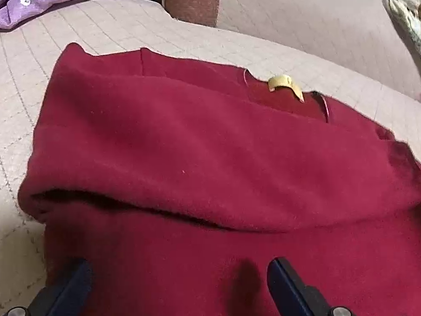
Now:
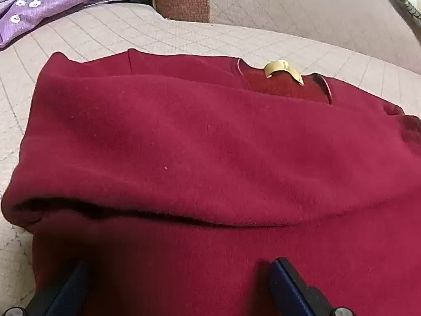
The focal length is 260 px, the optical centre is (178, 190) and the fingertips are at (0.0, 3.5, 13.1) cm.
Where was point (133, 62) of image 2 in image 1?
[145, 61]
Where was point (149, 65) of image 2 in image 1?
[161, 66]
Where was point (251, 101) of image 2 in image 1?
[255, 113]
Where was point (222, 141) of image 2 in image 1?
[229, 148]
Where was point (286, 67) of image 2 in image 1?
[289, 83]
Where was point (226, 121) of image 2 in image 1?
[233, 130]
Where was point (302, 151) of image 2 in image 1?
[299, 165]
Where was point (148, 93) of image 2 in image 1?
[163, 96]
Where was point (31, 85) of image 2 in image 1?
[40, 72]
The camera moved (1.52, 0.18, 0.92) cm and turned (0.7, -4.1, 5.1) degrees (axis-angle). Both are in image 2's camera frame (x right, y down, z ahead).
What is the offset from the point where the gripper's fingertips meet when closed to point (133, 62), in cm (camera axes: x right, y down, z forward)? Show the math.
In image 1: (145, 61)
Lens distortion: large, but it has little effect on this depth
With the camera's turn undone = (145, 61) rotated by (-0.7, 4.1, -5.1) degrees = (153, 69)
Shift in x = 153 - 133 = 20 px
Pixels from centre = 153 - 178 = -25 px
Depth = (focal length · move right - pixels from centre · move ahead) / shift = (260 · 1.52 - (-25) · 0.92) / 20 = (395.2 - (-23)) / 20 = 418.2 / 20 = 20.9 cm
Right of the camera ≈ -4.0 cm
Down from the camera ≈ -11.4 cm
Offset = (right, down, depth) - fingertips = (-4.0, -11.4, 20.9) - (0.0, 3.5, 13.1) = (-4.0, -14.9, 7.8) cm
Is that point where the fingertips would close? no
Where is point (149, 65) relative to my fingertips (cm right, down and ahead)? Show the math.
In image 1: (161, 66)
Lens distortion: large, but it has little effect on this depth
With the camera's turn undone = (161, 66) rotated by (-0.7, 4.1, -5.1) degrees = (169, 71)
Shift in x = 169 - 149 = 20 px
Pixels from centre = 169 - 178 = -9 px
Depth = (focal length · move right - pixels from centre · move ahead) / shift = (260 · 1.52 - (-9) · 0.92) / 20 = (395.2 - (-8.28)) / 20 = 403.48 / 20 = 20.2 cm
Right of the camera ≈ -2.5 cm
Down from the camera ≈ -10.7 cm
Offset = (right, down, depth) - fingertips = (-2.5, -10.7, 20.2) - (0.0, 3.5, 13.1) = (-2.5, -14.2, 7.1) cm
Is that point where the fingertips would close? no
